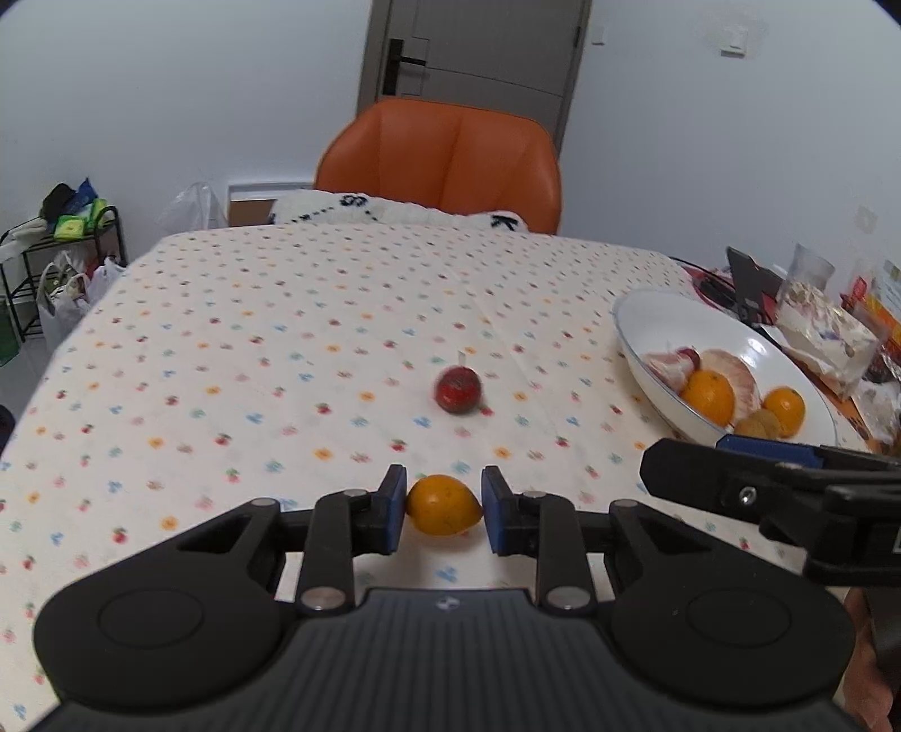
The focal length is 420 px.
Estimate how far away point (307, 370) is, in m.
0.239
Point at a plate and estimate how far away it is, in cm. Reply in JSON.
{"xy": [655, 321], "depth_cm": 31.8}
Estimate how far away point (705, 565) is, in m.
0.061
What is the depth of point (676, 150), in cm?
102.0
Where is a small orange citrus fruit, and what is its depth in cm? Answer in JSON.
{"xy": [708, 392], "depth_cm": 22.0}
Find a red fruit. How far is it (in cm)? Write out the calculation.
Pixel: (458, 389)
Opposite edges: (458, 366), (458, 413)
Size in the image = 413 - 366 = 47 px
Real size ~ 2.6 cm
Depth = focal length * real size / size in the image = 420 * 2.6 / 47 = 23.2 cm
